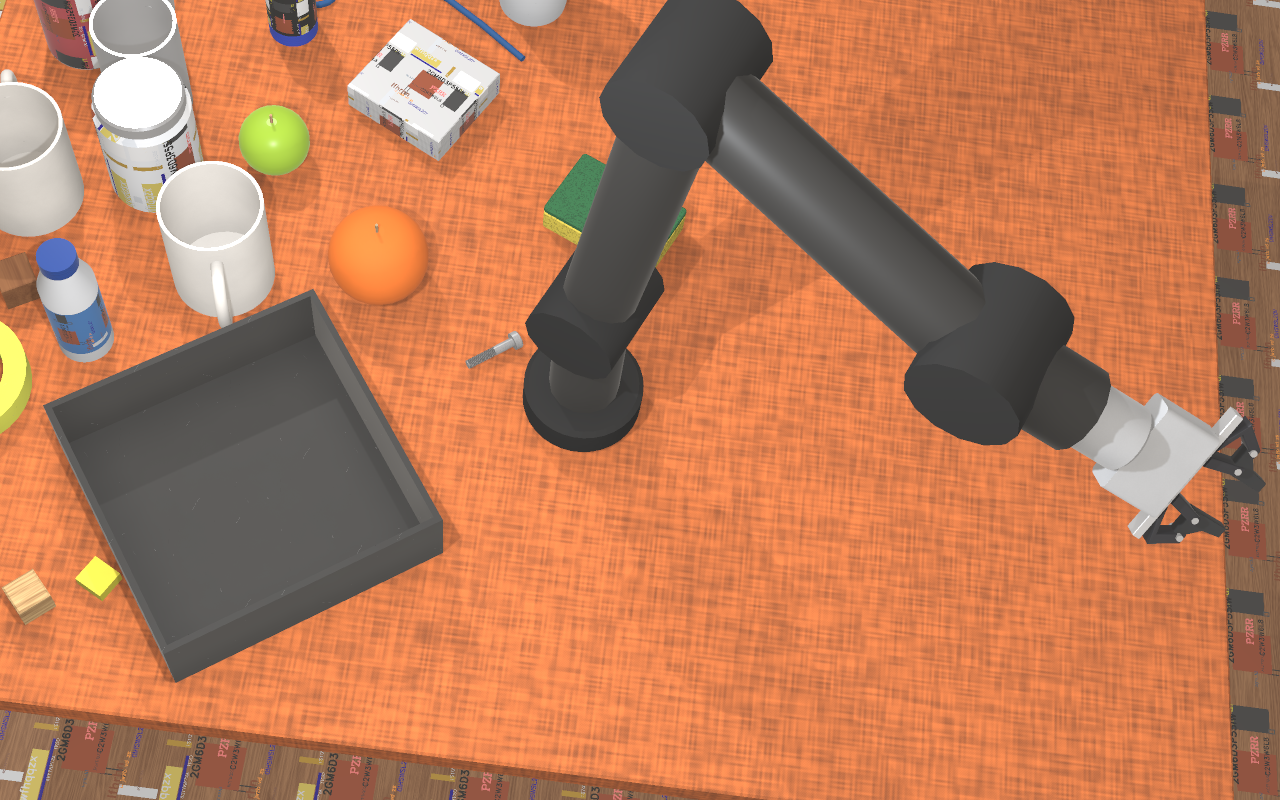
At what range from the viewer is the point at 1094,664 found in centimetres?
150.8

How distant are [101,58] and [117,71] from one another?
49mm

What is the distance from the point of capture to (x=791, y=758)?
1451 mm

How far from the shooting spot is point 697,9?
43.71 inches

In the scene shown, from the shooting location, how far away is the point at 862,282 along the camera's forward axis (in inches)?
43.82

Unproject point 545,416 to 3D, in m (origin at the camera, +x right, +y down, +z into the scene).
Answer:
(-0.077, 0.013, 1.521)

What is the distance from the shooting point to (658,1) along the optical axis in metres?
1.759

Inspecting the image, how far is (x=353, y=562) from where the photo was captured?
1.415 meters

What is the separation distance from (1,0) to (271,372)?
50.39 inches

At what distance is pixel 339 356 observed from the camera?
4.949ft

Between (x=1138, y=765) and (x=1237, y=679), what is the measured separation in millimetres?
895

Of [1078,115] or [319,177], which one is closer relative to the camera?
[319,177]

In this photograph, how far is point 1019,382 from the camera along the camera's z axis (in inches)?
42.92

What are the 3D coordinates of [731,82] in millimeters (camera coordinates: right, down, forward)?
(54, -187, 1106)

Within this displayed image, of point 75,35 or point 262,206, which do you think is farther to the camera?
point 75,35

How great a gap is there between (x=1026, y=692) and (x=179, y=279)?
0.762m

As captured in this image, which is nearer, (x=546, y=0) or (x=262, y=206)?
(x=262, y=206)
